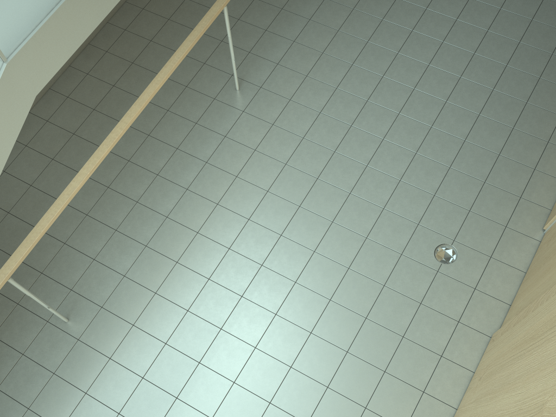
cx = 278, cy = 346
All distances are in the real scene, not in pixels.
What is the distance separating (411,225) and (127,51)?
11.0 feet

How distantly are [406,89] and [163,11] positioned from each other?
265 centimetres

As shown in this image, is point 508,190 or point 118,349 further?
point 508,190

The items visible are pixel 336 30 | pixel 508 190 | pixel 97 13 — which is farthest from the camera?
pixel 336 30

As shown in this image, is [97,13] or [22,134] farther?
[22,134]

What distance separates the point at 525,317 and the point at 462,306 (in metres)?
0.75

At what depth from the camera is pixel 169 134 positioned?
14.1 ft

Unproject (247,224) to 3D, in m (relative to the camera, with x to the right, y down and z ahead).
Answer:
(-0.26, -1.05, 3.98)

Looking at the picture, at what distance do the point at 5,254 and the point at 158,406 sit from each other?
77.6 inches

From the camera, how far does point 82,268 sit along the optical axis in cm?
393

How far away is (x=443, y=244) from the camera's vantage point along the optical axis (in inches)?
151

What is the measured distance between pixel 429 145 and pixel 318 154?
992mm

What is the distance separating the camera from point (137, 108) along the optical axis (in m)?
3.32

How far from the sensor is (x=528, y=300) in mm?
3230

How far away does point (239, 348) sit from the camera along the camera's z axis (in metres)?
3.65

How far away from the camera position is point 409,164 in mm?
4079

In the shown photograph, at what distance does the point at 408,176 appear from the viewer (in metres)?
4.04

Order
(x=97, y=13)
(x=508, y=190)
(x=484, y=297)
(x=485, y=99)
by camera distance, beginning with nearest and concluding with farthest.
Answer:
(x=97, y=13), (x=484, y=297), (x=508, y=190), (x=485, y=99)

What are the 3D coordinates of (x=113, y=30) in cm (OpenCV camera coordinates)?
(-168, -324, 472)

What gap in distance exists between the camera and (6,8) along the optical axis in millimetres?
2336

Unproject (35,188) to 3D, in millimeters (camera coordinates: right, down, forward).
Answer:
(-2202, -1434, 4189)

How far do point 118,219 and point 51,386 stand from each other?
1.53m
